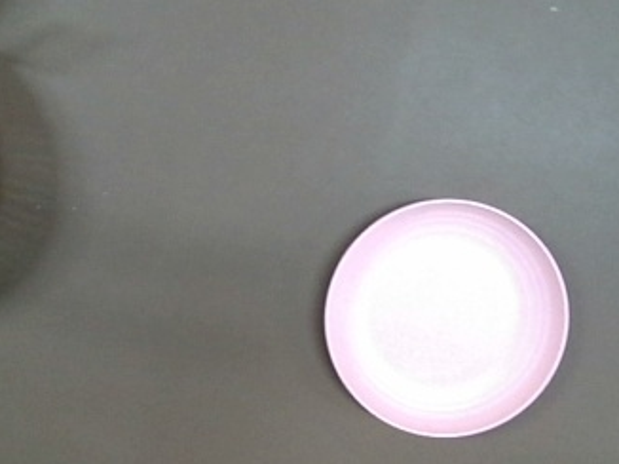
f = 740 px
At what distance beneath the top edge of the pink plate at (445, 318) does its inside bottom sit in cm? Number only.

1.5

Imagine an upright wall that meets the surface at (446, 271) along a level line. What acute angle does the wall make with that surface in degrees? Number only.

87

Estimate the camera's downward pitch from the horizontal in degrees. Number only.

83

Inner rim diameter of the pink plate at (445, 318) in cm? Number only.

18.3

